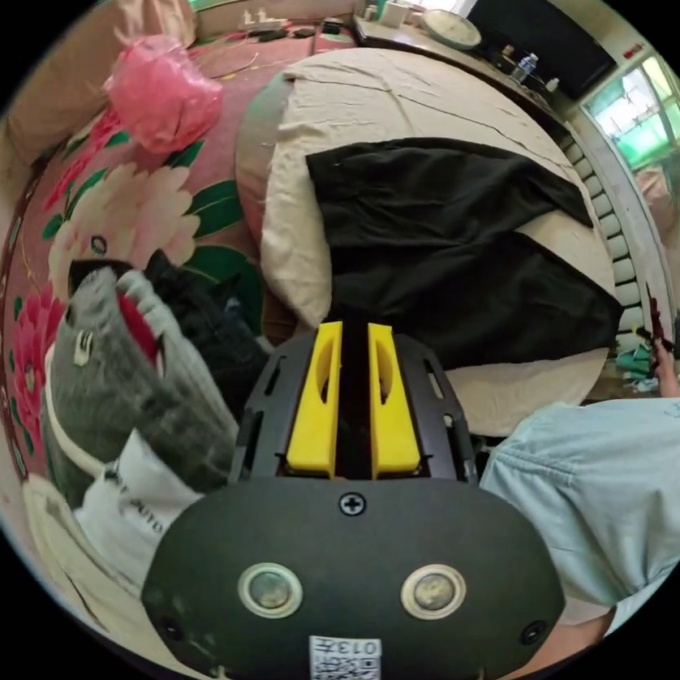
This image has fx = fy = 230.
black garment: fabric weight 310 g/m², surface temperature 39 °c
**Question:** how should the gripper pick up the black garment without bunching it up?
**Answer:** pinch it gently by an edge and lift slowly so the fabric stays flat.

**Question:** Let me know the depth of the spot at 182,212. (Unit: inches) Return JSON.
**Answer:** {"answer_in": 16.9}

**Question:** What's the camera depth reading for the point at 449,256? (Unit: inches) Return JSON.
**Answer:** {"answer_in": 14.7}

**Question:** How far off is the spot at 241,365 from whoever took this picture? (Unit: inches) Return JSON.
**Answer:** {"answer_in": 10.1}

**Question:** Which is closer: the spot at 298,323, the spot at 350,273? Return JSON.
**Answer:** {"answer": "spot at 350,273"}

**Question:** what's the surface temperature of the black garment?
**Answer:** 39 °c

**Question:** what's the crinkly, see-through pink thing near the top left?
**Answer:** a plastic bag

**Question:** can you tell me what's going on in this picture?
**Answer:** a gripper with yellow jaws is held over a black garment spread out on a beige cloth, with other clothes piled on a floral surface to the left and a person in light blue clothing on the right.

